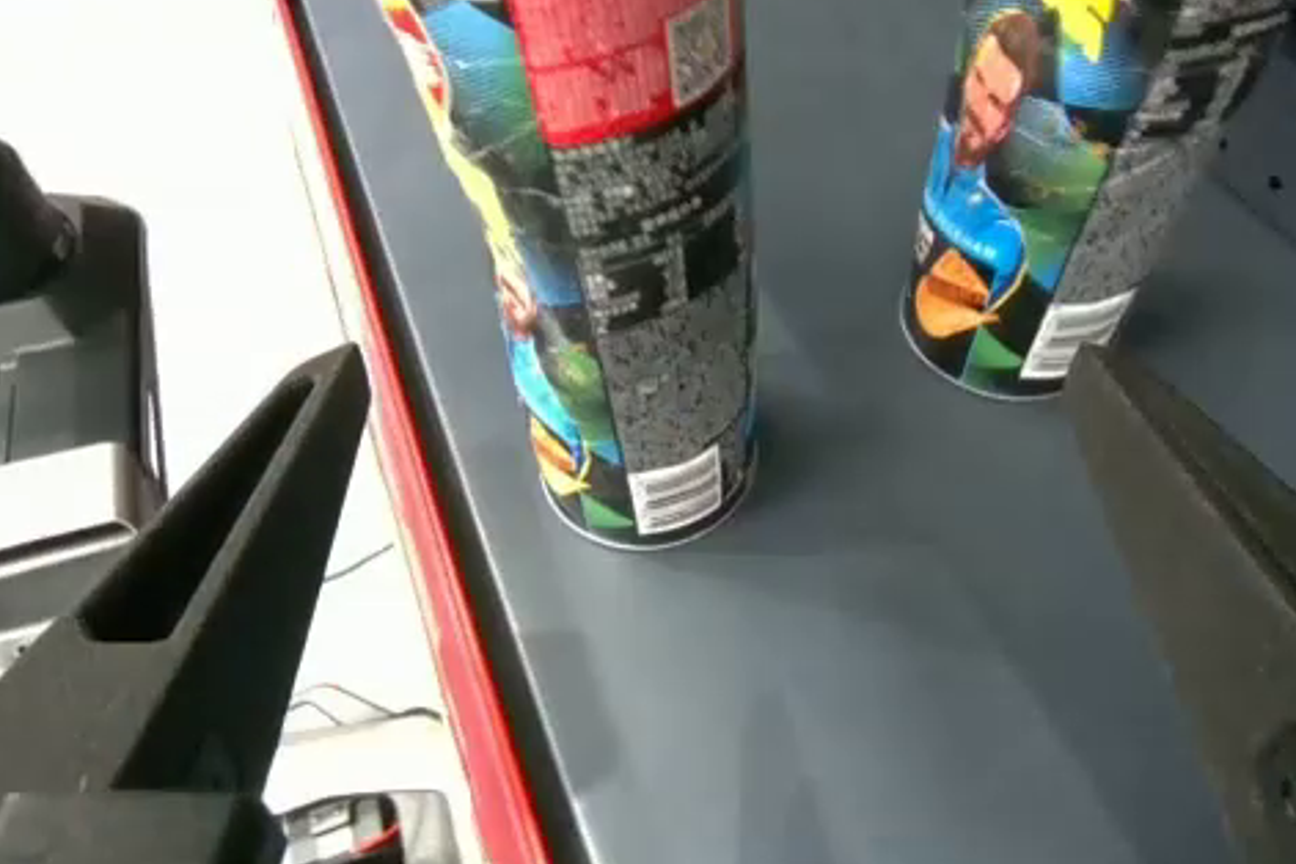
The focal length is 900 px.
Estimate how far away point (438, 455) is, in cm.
30.8
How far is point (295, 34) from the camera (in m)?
0.456
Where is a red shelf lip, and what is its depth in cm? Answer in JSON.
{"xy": [510, 829], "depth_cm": 23.6}
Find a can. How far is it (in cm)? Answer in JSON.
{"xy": [1126, 4], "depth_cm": 18.0}
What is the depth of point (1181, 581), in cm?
9.4
